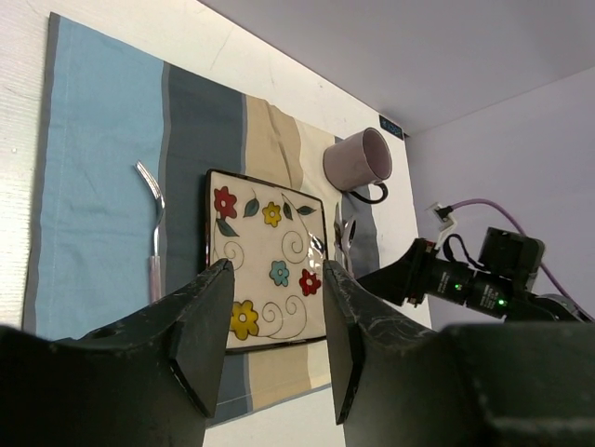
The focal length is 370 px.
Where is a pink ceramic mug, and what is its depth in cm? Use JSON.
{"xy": [356, 162], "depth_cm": 57.8}
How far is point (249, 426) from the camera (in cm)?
42.1
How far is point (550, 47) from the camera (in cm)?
63.6
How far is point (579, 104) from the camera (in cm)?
70.2
